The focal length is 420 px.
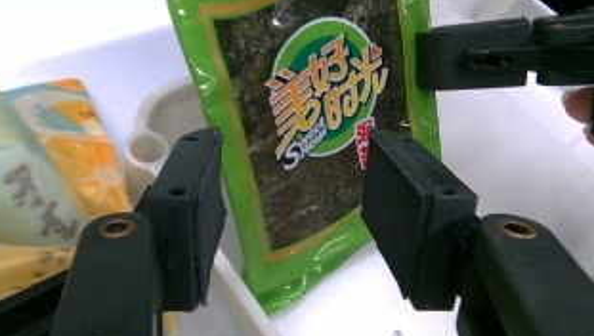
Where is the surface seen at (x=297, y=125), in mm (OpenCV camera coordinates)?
(0, -16, 151)

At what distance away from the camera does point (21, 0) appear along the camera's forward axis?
0.700 ft

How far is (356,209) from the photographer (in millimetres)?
177

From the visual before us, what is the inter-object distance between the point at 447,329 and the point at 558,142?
17.4 centimetres

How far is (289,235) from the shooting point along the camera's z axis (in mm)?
160

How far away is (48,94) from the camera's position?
0.17 meters

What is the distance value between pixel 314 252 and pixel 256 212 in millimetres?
35

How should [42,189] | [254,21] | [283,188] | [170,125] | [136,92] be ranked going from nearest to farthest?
[42,189]
[254,21]
[283,188]
[170,125]
[136,92]

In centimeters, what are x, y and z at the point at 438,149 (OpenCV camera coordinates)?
(6.5, -0.9, 19.8)

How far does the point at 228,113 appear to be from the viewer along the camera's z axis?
13.4cm

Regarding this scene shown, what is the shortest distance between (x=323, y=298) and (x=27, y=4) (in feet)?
0.71

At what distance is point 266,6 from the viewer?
133mm

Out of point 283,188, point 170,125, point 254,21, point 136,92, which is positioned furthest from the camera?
point 136,92

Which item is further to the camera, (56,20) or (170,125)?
(56,20)

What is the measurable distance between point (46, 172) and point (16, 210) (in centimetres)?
1.2

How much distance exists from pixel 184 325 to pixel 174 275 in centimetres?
9.7

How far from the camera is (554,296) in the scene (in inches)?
2.28

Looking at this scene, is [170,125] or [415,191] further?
[170,125]

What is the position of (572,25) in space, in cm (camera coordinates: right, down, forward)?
(9.3, -4.9, 14.6)

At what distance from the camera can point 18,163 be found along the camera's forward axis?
0.322 ft

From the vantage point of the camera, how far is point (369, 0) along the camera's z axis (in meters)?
0.16

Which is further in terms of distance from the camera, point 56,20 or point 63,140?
point 56,20
